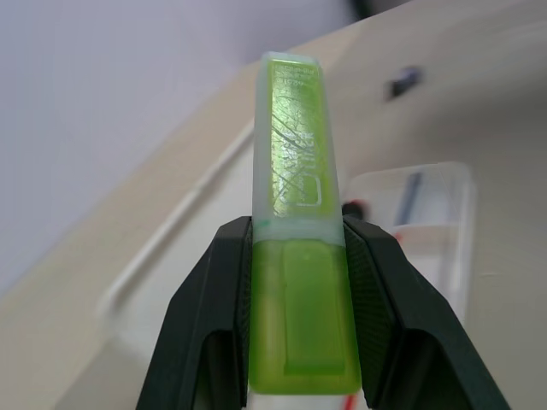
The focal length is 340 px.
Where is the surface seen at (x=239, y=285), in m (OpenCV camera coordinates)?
(-0.007, 0.016, 0.067)

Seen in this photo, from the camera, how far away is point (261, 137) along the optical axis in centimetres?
11.6

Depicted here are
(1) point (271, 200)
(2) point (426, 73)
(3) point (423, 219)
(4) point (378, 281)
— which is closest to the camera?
(4) point (378, 281)

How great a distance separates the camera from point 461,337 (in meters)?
0.062

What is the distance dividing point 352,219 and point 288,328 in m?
0.037

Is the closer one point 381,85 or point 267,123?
point 267,123

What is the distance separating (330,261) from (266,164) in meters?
0.038

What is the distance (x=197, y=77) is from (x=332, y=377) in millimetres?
856

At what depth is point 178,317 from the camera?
0.209ft

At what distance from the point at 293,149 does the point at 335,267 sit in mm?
44

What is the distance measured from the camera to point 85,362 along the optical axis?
325 mm

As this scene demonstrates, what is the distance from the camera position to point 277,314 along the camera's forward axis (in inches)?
3.06

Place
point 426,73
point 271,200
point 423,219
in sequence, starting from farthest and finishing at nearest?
point 426,73
point 423,219
point 271,200

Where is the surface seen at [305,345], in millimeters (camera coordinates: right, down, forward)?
(7, 31, 75)

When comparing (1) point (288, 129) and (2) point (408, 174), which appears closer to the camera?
(1) point (288, 129)

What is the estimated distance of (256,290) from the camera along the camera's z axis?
8.3 cm

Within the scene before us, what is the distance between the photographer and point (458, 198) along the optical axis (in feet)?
0.784

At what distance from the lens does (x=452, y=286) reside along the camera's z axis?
0.192m

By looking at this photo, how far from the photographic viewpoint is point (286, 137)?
11.4cm

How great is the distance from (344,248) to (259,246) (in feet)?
0.074

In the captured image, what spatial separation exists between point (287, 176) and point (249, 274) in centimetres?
3.5

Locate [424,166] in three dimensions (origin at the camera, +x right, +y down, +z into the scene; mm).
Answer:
(127, -33, 282)
